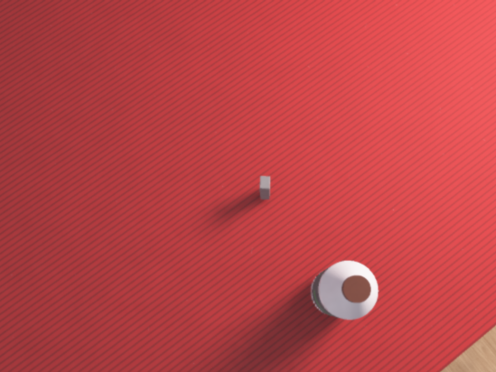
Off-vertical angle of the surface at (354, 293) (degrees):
90
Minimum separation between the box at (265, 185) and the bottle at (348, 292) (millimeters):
132
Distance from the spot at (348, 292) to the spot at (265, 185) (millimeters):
202
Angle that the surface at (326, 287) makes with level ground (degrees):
58
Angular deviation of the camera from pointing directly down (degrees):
15
